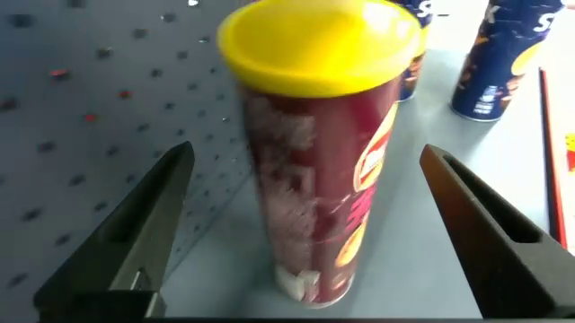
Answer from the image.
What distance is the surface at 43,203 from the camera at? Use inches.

5.9 in.

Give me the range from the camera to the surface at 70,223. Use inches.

6.5 in.

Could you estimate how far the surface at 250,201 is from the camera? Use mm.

309 mm.

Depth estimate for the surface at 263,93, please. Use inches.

3.6 in.

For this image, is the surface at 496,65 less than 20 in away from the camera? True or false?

True.

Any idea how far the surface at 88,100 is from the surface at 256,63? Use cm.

12.0 cm.

